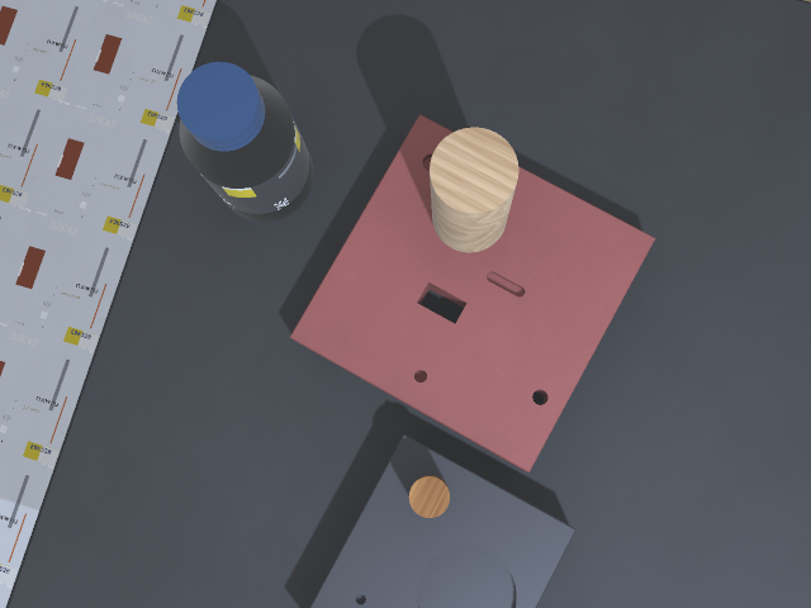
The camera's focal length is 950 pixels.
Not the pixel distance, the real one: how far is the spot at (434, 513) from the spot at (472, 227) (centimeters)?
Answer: 11.2
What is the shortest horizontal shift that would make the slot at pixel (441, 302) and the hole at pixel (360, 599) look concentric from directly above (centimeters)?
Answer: 12.7
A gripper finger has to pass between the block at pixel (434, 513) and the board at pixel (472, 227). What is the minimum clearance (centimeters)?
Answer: 1.1
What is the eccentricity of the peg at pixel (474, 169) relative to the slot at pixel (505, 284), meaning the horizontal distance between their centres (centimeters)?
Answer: 3.4
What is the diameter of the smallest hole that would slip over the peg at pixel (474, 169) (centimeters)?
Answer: 3.2
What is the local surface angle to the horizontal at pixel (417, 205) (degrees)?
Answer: 0
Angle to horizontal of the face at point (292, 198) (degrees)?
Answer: 90
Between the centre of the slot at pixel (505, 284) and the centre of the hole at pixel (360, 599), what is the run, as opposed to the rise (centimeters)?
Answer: 14.4
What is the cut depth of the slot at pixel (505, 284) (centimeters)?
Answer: 0.4
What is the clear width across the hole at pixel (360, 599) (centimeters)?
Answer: 0.4
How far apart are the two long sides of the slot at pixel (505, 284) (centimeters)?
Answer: 0.5
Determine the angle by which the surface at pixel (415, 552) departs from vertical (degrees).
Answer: 90
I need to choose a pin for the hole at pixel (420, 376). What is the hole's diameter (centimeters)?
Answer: 0.6
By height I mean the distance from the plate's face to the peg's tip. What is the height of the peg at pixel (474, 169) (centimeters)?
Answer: 6.8
